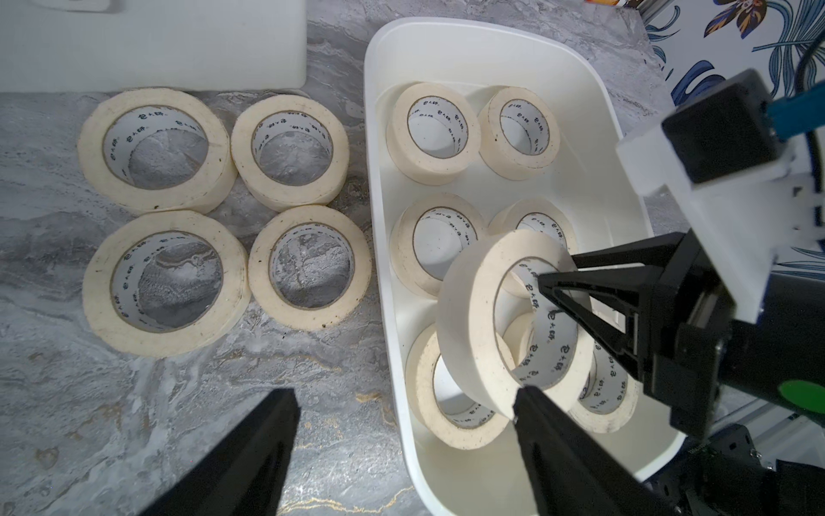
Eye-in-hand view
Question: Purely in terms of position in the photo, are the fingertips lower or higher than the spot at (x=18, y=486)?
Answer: In the photo, the fingertips appear higher than the spot at (x=18, y=486).

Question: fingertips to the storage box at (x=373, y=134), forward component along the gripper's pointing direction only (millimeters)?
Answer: 215 millimeters from the fingertips.

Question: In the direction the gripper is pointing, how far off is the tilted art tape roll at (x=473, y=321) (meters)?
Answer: 0.092 meters forward.

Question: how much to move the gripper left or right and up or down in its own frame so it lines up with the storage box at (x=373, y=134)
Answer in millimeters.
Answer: In the tool frame, pointing the fingers straight at the storage box at (x=373, y=134) calls for a shift of 29 millimeters to the left and 50 millimeters up.

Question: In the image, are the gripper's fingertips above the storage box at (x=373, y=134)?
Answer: No.

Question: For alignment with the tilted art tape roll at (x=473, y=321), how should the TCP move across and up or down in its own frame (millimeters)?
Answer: It's 46 millimeters to the right and 47 millimeters down in the gripper's frame.

